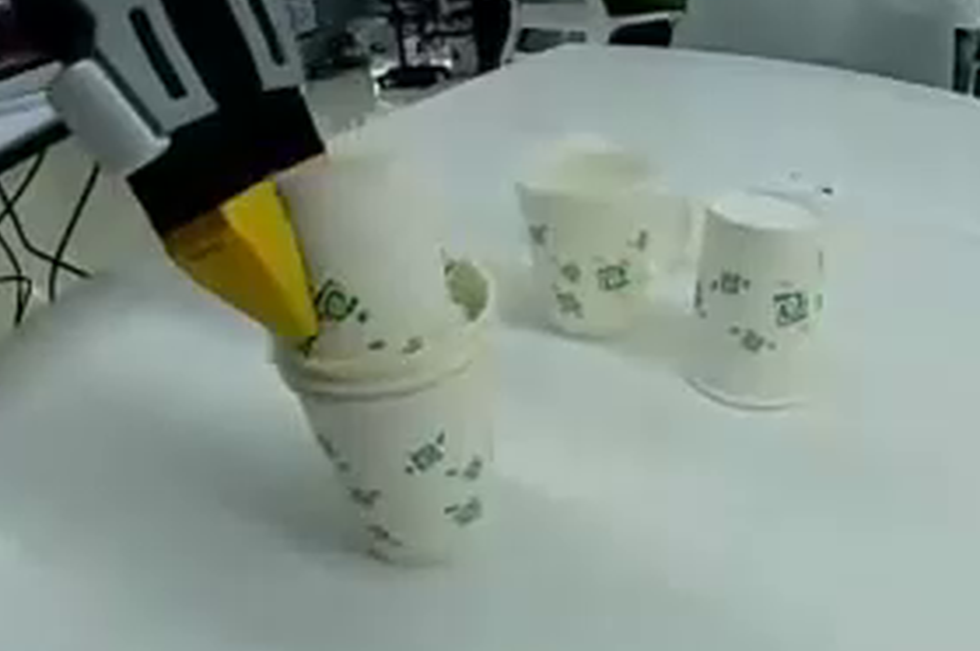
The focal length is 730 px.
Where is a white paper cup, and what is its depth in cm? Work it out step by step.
Pixel: (369, 239)
Edges: (352, 151), (387, 354)
Size in the image = sqrt((387 - 352)**2 + (354 - 151)**2) = 206 px
True size ~ 5.7 cm
Distance from the camera = focal length * true size / size in the image = 730 * 5.7 / 206 = 20.2 cm
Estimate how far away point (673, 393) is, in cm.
33.4
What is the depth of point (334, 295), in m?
0.196
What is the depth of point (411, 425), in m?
0.221
